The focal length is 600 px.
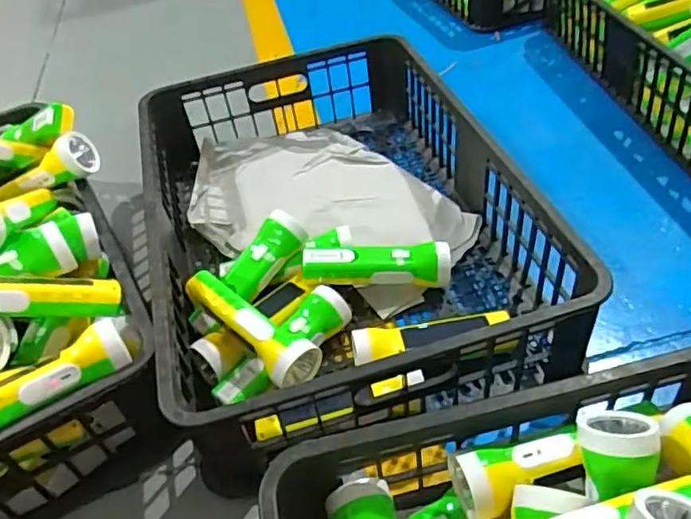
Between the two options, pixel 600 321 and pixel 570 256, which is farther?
pixel 600 321

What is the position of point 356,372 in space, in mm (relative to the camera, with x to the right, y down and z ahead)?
(9, 91, 487)

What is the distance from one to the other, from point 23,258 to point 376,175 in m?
0.457

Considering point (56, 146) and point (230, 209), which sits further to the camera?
point (230, 209)

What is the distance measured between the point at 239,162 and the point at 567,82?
56.9 centimetres

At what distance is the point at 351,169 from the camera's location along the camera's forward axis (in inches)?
34.09

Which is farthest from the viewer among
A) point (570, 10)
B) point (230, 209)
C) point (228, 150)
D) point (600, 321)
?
point (570, 10)

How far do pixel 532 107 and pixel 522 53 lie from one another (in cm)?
15.2

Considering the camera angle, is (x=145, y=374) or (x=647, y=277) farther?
(x=647, y=277)

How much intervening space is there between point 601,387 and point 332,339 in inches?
11.45

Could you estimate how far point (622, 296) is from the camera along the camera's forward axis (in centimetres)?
67.8

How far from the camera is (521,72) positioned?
1093mm

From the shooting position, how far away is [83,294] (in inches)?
22.19

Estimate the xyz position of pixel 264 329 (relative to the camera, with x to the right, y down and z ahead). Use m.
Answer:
(-0.079, 0.068, 0.588)

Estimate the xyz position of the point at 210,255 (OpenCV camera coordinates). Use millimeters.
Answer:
(-178, -5, 796)

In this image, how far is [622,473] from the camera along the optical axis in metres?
0.407

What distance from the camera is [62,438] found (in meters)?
0.532

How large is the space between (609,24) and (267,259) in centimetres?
63.8

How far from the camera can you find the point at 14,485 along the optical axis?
53.2 cm

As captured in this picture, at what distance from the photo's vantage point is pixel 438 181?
84.7cm

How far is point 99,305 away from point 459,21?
939mm

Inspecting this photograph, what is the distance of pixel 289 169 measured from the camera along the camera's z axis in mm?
869

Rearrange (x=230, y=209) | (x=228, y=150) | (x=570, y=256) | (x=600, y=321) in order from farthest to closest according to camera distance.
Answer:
(x=228, y=150) → (x=230, y=209) → (x=600, y=321) → (x=570, y=256)
